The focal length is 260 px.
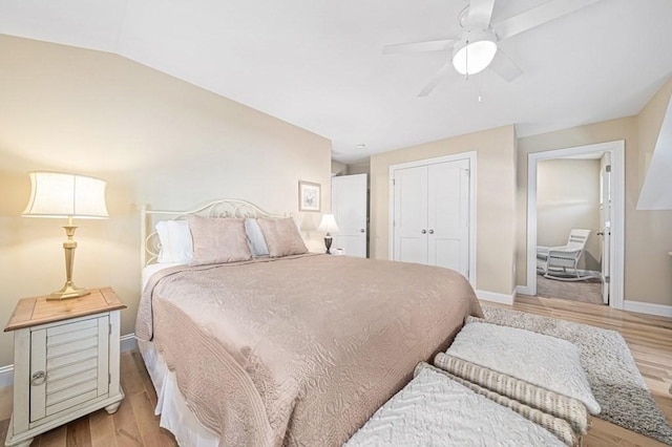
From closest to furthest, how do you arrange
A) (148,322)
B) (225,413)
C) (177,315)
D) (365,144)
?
(225,413) → (177,315) → (148,322) → (365,144)

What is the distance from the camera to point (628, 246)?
3244 millimetres

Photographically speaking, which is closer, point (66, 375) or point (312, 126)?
point (66, 375)

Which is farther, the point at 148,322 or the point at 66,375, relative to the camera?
the point at 148,322

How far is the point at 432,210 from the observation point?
426cm

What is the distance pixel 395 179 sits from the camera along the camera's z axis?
15.3 ft

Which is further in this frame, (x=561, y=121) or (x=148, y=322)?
(x=561, y=121)

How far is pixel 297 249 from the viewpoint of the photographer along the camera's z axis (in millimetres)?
2689

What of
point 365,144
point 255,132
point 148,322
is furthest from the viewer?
point 365,144

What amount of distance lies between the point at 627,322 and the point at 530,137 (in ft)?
8.76

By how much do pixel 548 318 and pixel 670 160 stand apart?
6.71ft

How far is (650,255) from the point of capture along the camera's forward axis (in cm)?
312

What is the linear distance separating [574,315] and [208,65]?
478 cm

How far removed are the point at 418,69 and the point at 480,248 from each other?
270 centimetres

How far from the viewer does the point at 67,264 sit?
1635 millimetres

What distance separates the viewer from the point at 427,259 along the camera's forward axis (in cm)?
430

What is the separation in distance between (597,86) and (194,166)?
13.4ft

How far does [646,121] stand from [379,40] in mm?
3342

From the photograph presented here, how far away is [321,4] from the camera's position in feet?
5.30

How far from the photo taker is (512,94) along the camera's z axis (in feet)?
8.81

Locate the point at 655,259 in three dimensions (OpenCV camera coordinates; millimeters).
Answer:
(3877, 439, 3098)

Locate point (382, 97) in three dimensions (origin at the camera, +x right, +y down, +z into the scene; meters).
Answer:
(0.51, -1.38, 2.78)

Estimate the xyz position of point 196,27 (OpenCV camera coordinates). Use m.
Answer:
(-1.00, -1.41, 1.84)
